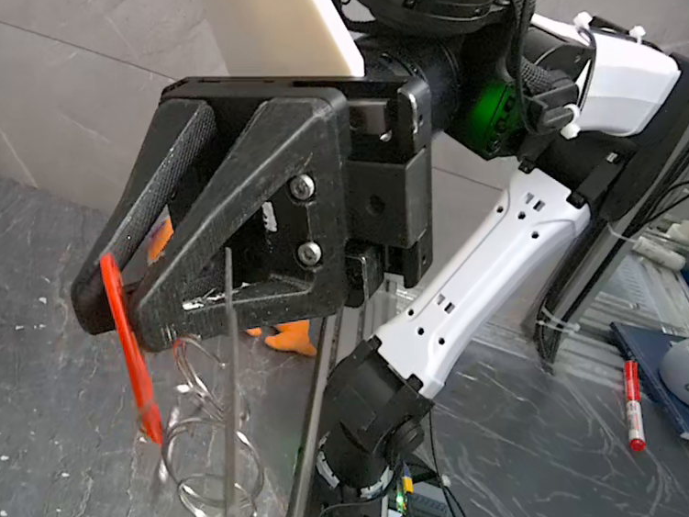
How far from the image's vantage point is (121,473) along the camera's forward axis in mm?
543

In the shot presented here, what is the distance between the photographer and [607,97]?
435 millimetres

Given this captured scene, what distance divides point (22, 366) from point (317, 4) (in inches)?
21.24

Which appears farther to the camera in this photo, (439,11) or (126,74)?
(126,74)

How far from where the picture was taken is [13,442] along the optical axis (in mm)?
523

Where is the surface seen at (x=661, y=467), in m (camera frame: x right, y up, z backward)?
(0.356, -0.228, -0.797)

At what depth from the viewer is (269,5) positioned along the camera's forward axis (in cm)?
19.1

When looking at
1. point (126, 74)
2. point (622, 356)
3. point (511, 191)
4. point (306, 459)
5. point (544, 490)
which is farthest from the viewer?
point (622, 356)

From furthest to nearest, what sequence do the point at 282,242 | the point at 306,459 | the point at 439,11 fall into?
the point at 306,459 > the point at 439,11 > the point at 282,242

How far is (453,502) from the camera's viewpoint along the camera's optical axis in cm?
64.7

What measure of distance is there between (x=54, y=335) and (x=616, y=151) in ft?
1.81

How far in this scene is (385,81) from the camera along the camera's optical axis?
19.5 centimetres

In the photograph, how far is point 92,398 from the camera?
588 mm

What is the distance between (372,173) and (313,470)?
0.47 metres

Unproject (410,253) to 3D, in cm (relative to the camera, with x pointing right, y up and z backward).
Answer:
(2.0, 0.2, -21.7)

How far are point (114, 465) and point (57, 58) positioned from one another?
50.9cm

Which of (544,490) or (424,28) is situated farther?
(544,490)

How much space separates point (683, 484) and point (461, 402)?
260mm

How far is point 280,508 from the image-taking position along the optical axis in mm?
579

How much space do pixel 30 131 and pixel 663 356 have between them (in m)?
0.92

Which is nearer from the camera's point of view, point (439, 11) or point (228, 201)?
point (228, 201)

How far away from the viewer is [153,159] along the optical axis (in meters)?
0.18

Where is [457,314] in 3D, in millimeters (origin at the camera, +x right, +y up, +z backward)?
(87, -43, -535)
